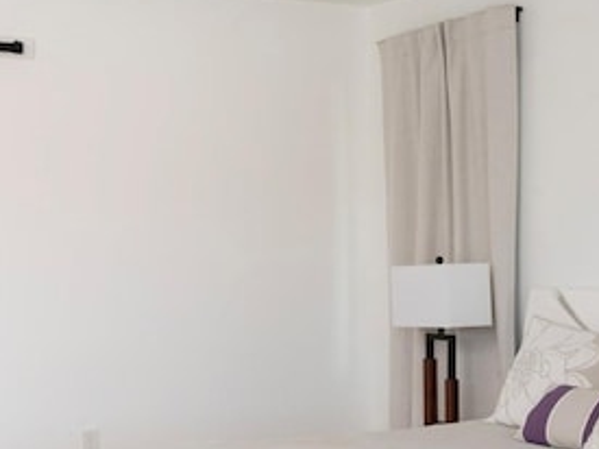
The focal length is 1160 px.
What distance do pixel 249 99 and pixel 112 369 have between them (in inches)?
55.7

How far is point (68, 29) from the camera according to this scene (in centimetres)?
493

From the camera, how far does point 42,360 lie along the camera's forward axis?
4821mm

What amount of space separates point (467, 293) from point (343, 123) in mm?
1343

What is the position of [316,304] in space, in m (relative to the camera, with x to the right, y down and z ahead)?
(0.08, 0.38, 5.59)

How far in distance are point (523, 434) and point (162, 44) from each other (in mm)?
2391

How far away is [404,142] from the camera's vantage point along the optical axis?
17.4 feet

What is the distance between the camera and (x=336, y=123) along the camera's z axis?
5.67 metres

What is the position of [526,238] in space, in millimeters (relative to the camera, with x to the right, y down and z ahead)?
(910, 61, 4813)

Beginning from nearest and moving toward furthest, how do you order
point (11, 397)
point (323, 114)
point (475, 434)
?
point (475, 434) < point (11, 397) < point (323, 114)

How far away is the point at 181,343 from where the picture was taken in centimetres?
518

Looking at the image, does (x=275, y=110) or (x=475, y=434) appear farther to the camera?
(x=275, y=110)

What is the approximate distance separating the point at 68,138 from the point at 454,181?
165cm

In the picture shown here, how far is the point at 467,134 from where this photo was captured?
195 inches

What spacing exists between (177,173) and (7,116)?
2.71 feet

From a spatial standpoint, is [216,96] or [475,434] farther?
[216,96]

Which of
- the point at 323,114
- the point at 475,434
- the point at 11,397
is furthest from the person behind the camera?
the point at 323,114

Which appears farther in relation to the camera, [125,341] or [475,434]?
[125,341]

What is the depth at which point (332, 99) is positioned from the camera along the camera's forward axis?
566cm

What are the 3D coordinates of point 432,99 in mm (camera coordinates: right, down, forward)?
(569, -540, 5141)

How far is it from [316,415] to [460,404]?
31.4 inches

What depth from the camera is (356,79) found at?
5.72 m

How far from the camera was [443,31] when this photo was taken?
5.11 metres
